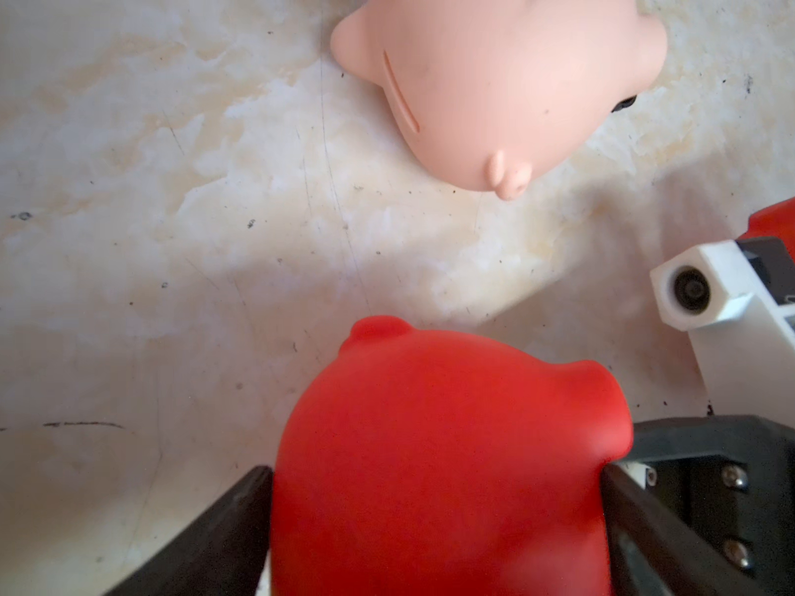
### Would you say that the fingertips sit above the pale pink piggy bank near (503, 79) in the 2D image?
No.

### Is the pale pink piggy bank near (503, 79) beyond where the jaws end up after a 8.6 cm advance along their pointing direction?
no

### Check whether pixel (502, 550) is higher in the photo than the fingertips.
No.

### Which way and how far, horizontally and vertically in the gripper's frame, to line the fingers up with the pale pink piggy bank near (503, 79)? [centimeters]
It's 2.3 cm to the right and 9.8 cm up in the gripper's frame.

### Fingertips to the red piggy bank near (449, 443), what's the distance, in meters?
roughly 0.027 m

